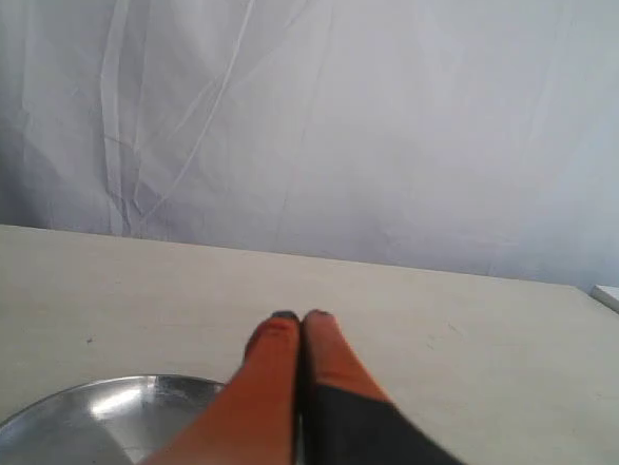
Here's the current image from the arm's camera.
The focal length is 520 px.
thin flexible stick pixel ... thin flexible stick not found
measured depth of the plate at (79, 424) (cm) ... 31.8
